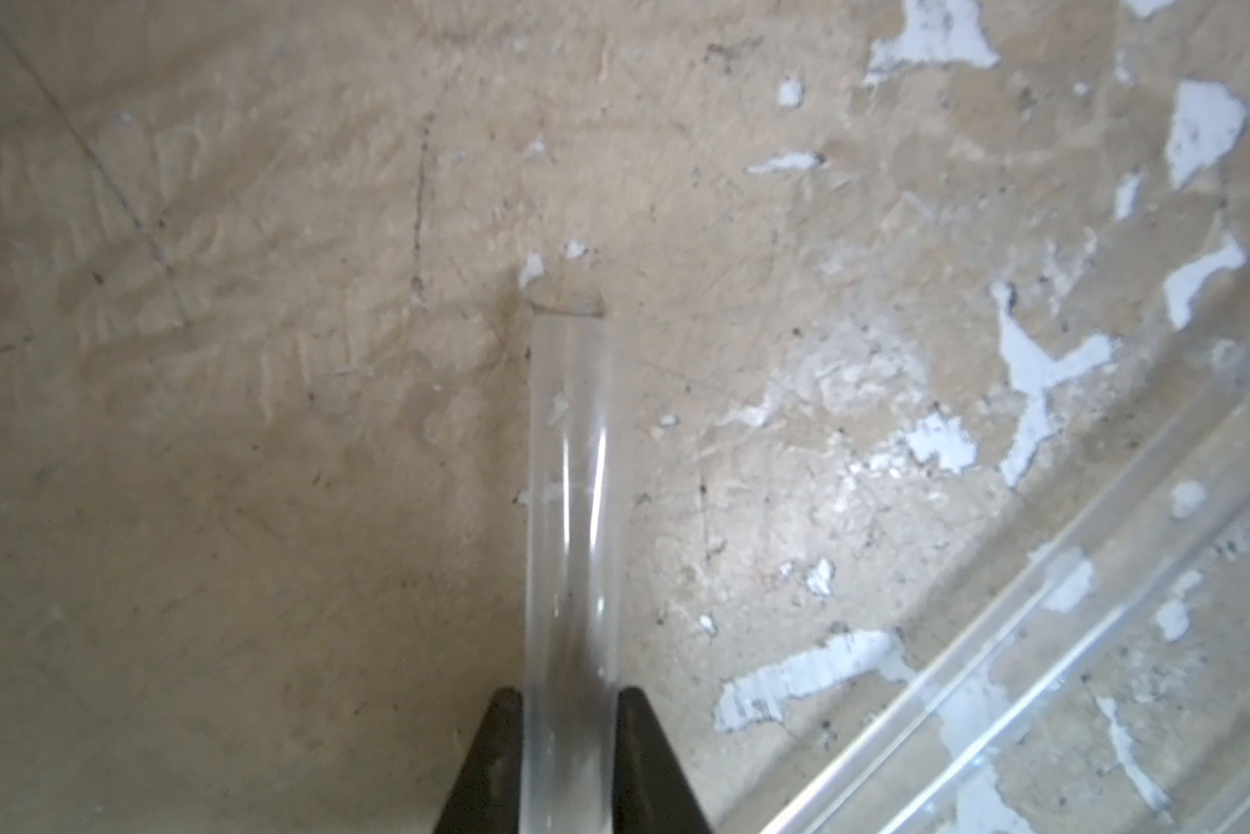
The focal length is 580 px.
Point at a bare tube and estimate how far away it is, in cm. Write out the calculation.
Position in the image: (578, 504)
Opposite edges: (526, 615), (618, 617)
Size in the image = sqrt((618 - 526)^2 + (617 - 615)^2) = 92 px
Real size ≈ 1.5 cm
Depth = focal length * real size / size in the image = 580 * 1.5 / 92 = 9.5 cm
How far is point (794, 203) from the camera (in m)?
0.089
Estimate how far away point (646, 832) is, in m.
0.067
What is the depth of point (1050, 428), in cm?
9.9
